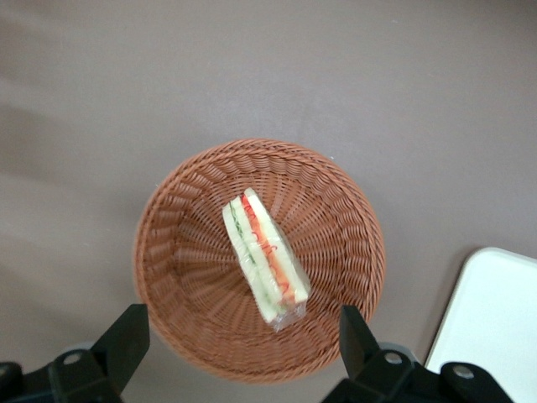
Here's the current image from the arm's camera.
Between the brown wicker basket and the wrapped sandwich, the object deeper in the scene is the brown wicker basket.
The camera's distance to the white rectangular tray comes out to 17.2 inches.
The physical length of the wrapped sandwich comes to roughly 6.0 inches.
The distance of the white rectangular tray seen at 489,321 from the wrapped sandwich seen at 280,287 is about 12.8 inches.
